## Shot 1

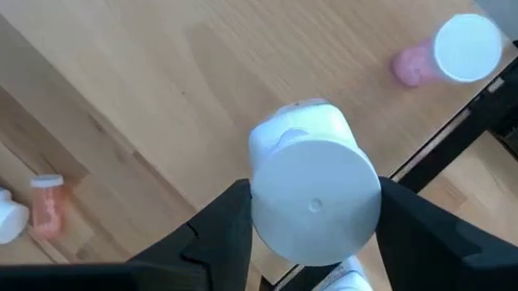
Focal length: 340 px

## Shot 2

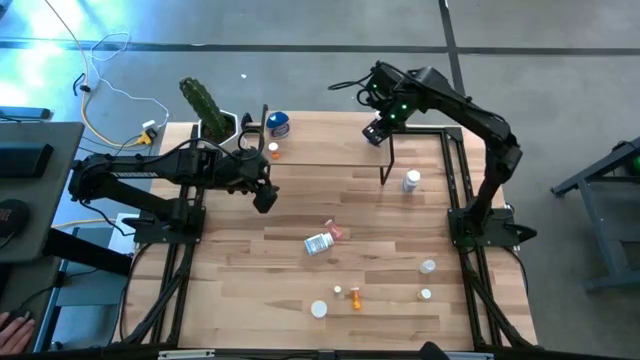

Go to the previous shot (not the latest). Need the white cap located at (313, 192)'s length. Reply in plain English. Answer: 5.7 cm or so.
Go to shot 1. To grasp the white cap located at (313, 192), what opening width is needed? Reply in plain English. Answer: My estimate is 3.6 cm.
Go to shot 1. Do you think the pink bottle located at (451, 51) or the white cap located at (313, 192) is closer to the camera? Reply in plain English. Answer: The nearer one is the white cap.
